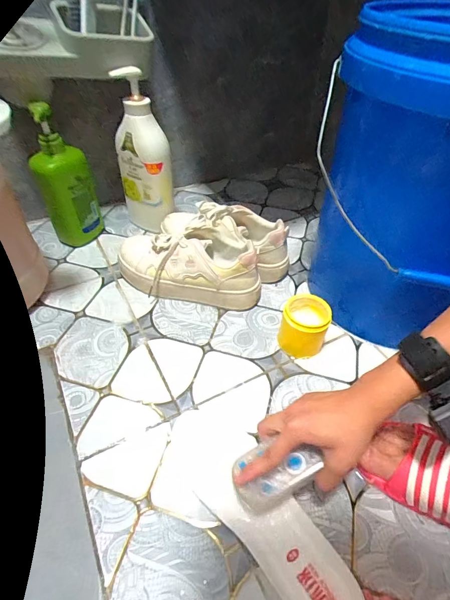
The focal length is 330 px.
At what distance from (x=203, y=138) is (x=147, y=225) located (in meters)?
0.291

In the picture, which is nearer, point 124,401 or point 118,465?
point 118,465

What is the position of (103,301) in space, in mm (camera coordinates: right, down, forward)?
(-203, 3, 555)

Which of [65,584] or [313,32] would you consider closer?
[65,584]

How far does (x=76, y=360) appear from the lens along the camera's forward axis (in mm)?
469

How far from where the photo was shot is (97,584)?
11.90 inches

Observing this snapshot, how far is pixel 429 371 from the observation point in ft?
0.950

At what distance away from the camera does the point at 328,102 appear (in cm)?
40.4

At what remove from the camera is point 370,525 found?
34.0cm

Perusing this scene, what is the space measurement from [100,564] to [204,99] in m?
0.797

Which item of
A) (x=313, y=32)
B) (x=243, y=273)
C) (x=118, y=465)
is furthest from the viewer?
(x=313, y=32)

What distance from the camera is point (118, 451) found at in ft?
1.266

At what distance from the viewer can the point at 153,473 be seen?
14.42 inches

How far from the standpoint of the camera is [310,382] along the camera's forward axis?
455 millimetres

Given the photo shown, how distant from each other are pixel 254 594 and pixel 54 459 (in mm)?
249

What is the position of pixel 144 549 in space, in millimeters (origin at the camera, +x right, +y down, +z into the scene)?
(-77, 241, 321)

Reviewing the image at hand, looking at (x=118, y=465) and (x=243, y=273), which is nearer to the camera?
(x=118, y=465)

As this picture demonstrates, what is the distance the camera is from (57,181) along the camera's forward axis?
0.553 m

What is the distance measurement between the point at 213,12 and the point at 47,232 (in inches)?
20.90

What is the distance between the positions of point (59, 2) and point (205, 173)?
40.5 cm

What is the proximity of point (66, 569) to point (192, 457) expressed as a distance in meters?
0.148

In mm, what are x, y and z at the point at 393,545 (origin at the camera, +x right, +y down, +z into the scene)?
(166, 242, 329)

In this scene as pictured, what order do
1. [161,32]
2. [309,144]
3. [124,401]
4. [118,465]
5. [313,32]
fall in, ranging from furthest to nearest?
[309,144] → [313,32] → [161,32] → [124,401] → [118,465]
